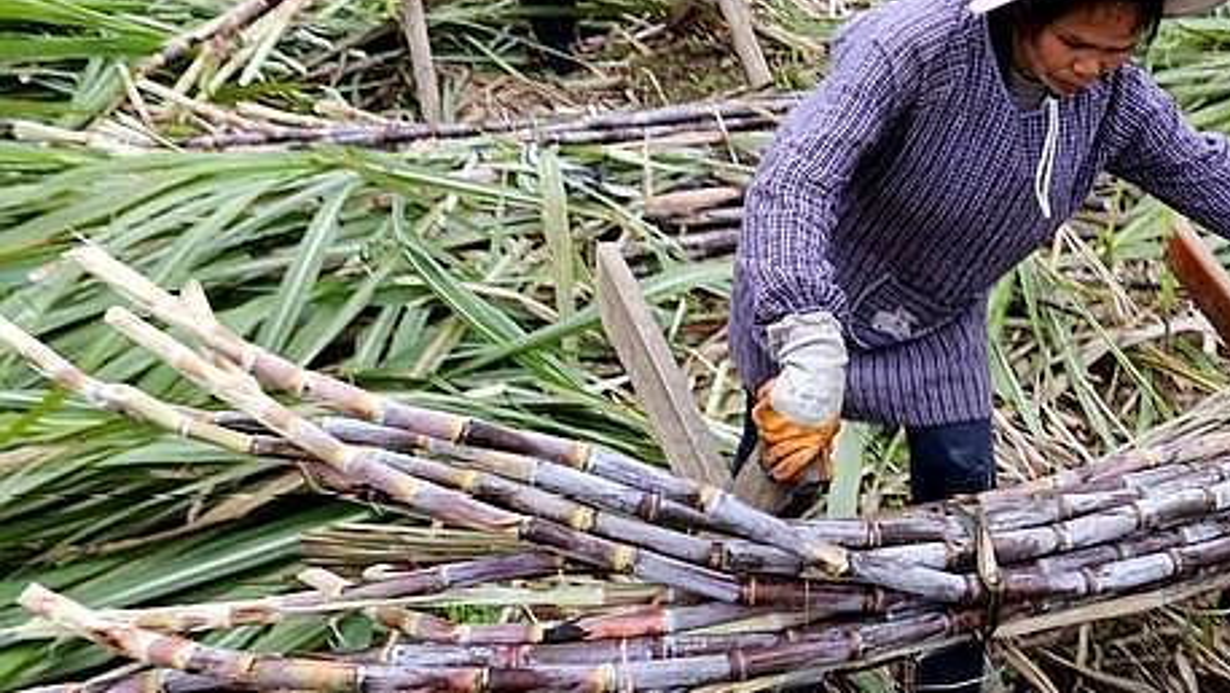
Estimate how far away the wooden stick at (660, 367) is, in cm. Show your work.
Edge pixels: (596, 246), (714, 485)
True size ≈ 21.5 cm
Apparent size = sqrt((714 - 596)^2 + (485 - 246)^2) = 267 px
Focal length ≈ 1830 px
Depth = focal length * true size / apparent size = 1830 * 21.5 / 267 = 147.4 cm
